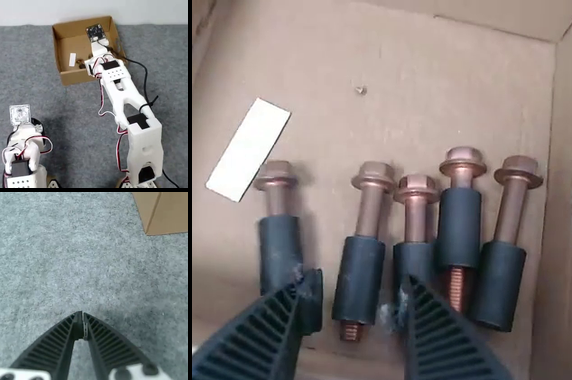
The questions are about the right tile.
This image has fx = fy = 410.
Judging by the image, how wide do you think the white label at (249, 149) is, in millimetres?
roughly 19 millimetres
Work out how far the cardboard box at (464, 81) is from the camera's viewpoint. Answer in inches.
roughly 8.1 inches
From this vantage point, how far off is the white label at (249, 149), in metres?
roughly 0.188 metres
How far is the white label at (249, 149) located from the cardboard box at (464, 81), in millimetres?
roughly 112 millimetres
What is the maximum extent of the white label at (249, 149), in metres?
roughly 0.050 metres
